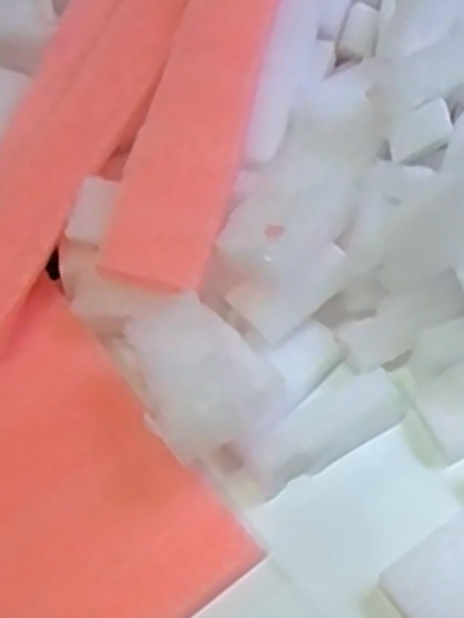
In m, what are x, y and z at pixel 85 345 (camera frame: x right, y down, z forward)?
(-0.060, 0.015, 0.395)

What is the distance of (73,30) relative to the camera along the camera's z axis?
44.3 centimetres

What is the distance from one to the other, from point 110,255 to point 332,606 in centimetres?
16.0

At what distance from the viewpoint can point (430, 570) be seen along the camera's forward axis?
31.8 centimetres

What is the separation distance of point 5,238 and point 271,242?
0.113 metres

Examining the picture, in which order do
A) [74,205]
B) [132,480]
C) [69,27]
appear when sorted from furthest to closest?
[69,27] → [74,205] → [132,480]

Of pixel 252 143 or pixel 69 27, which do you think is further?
pixel 69 27

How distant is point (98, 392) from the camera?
0.383 metres

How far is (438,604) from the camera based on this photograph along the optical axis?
31.2cm

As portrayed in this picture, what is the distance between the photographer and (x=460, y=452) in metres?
0.357

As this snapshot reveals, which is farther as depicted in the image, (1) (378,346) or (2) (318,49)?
(2) (318,49)

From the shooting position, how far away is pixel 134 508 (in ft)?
1.153

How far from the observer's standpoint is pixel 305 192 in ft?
1.231

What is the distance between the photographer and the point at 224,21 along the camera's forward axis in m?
0.422

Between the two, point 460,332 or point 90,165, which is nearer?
point 460,332

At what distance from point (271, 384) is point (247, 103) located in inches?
5.03

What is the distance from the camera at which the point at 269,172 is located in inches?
15.33

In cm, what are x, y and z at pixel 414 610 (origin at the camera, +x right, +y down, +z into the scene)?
(6.1, 10.2, 31.3)

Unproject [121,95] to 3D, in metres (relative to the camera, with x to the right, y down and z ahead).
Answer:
(-0.048, -0.095, 0.418)

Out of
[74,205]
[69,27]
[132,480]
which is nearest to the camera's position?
[132,480]

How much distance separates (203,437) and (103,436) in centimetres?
6.1

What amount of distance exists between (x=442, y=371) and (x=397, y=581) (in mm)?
87
